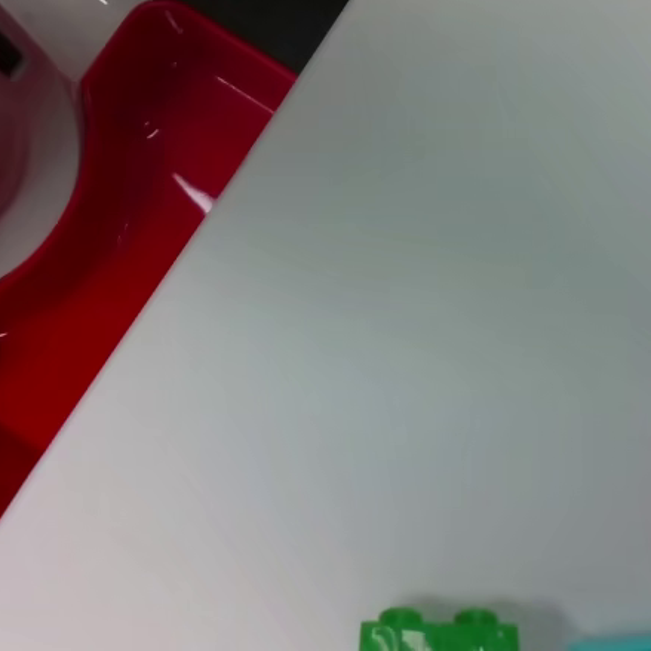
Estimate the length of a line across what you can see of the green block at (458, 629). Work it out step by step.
Actual size ≈ 3.1 cm
Opposite edges: (361, 629), (516, 629)
Apparent size = 516 - 361 = 155 px
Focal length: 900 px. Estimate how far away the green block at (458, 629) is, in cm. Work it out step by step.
Distance = focal length * actual size / apparent size = 900 * 3.1 / 155 = 18.0 cm
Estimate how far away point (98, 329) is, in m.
0.700
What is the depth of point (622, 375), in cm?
19.8
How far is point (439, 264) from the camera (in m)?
0.200
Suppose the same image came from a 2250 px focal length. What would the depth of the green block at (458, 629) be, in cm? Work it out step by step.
Distance = focal length * actual size / apparent size = 2250 * 3.1 / 155 = 45.0 cm
